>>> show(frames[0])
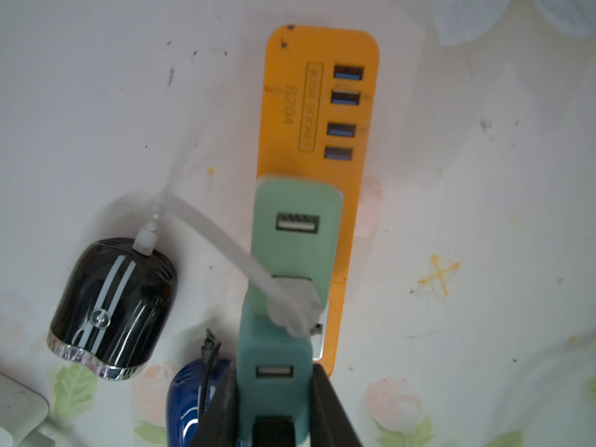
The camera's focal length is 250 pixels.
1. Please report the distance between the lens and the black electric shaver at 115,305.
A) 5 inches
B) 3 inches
A
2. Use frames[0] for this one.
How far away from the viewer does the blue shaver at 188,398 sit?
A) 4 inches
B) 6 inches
B
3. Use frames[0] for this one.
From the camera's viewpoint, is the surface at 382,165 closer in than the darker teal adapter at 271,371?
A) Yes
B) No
B
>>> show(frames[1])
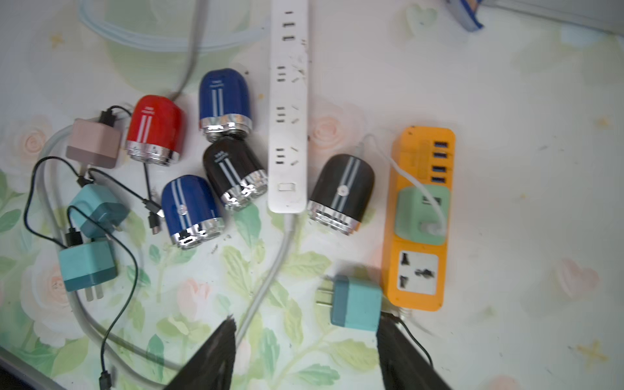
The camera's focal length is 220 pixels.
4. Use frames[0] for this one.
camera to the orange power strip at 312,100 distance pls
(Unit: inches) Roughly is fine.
5 inches
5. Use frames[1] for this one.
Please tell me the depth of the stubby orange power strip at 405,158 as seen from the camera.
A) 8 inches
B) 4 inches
A
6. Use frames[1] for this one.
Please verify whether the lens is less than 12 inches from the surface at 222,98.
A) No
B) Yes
B
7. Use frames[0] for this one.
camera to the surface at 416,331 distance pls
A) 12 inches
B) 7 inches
B
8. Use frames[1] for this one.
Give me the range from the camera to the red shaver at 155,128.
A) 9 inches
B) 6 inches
A
